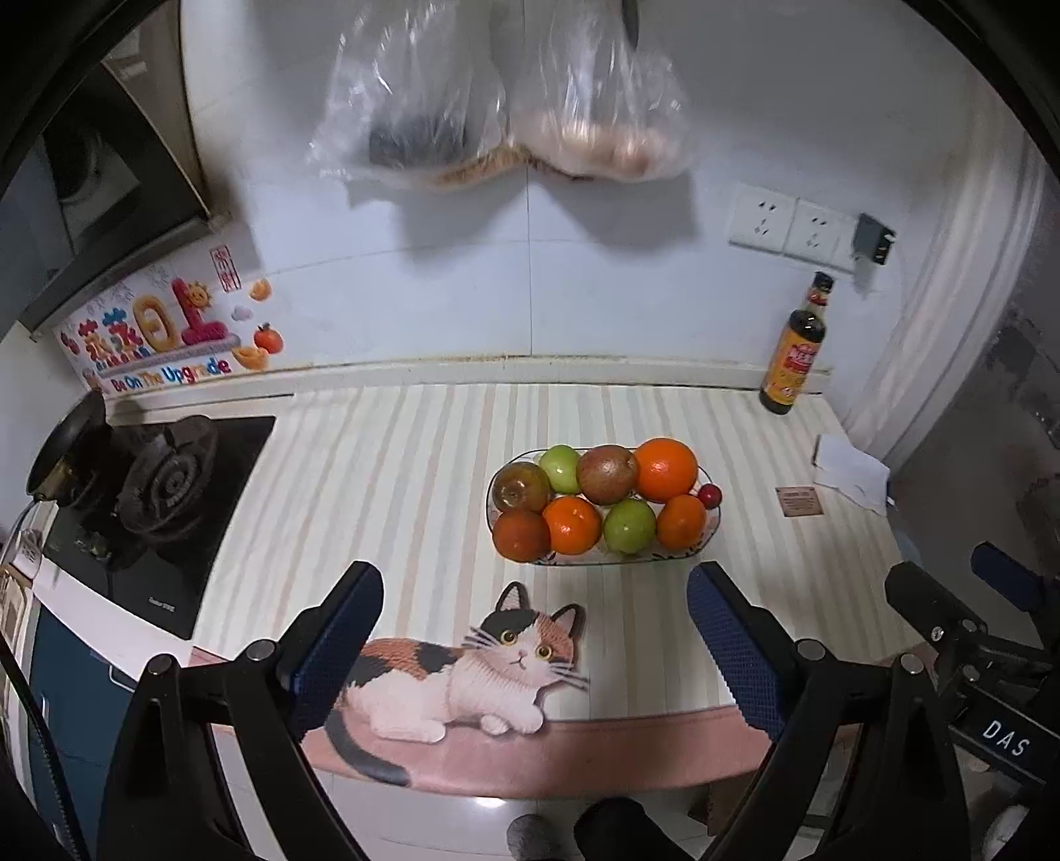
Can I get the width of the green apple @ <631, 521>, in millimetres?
55 mm.
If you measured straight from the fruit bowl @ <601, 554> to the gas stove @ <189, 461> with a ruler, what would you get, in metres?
0.657 m.
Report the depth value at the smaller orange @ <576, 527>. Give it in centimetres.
40.6 cm.
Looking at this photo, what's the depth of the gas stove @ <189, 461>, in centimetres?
50.0 cm.
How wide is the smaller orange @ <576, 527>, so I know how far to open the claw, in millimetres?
55 mm.
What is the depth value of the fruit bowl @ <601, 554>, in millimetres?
428 mm.
